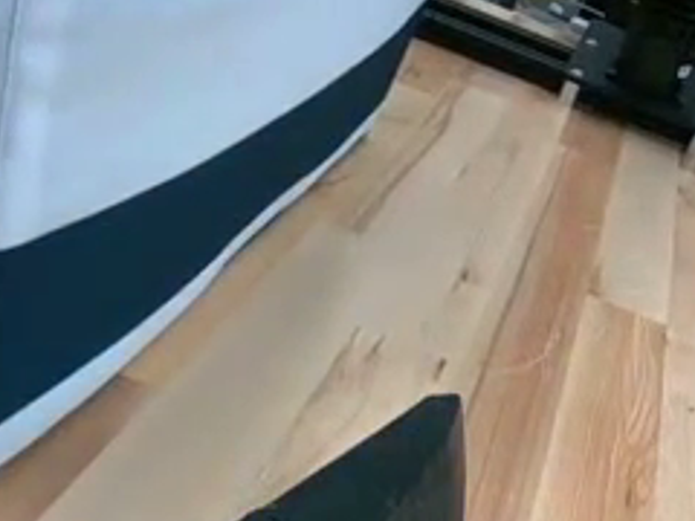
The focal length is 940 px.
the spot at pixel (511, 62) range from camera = 761 mm.
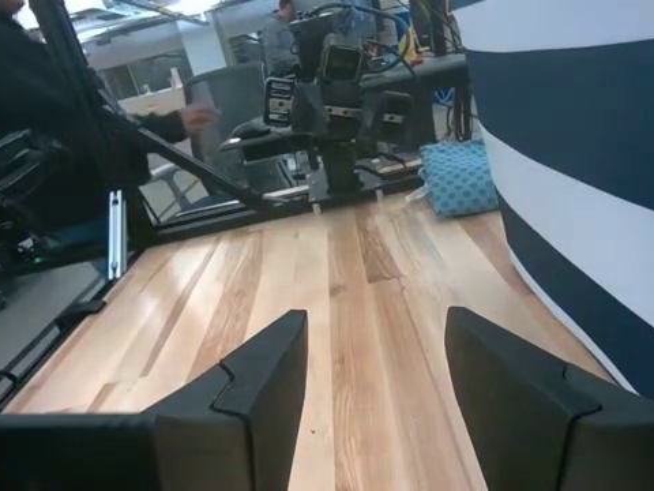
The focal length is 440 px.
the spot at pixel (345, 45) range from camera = 539 mm.
